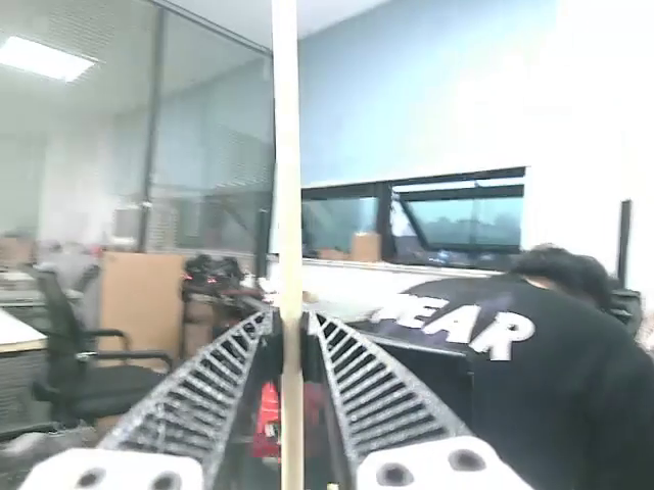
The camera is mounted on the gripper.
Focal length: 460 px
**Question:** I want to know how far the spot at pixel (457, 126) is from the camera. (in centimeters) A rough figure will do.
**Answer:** 259 centimeters

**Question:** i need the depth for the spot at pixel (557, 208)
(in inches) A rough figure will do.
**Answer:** 86 inches

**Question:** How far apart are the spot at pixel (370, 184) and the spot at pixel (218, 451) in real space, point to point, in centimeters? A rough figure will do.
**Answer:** 300 centimeters

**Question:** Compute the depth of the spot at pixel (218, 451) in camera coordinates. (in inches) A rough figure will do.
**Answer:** 3 inches

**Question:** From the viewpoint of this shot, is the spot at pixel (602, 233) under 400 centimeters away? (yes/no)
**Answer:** yes

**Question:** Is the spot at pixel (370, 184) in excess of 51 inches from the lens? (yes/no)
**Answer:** yes

